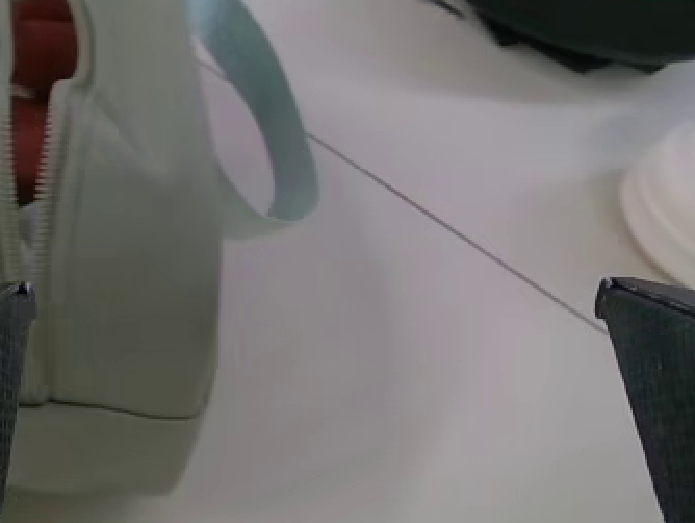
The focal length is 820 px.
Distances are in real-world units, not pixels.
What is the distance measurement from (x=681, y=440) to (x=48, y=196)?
0.113 meters

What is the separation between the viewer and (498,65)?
18.98 inches

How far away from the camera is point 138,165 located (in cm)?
16.6

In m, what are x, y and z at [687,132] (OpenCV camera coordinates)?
(0.153, -0.059, 0.395)

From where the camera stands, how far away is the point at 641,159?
1.362 ft

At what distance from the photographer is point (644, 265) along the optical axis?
0.392 m

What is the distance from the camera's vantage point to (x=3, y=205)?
0.145 meters

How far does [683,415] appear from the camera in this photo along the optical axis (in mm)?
88

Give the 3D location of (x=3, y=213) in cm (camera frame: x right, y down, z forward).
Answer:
(-6.3, -0.9, 14.5)

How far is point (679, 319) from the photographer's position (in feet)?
0.294

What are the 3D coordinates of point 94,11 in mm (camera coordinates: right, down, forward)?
(-51, -51, 163)

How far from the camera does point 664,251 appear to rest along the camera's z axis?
389 millimetres

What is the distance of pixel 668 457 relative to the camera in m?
0.091
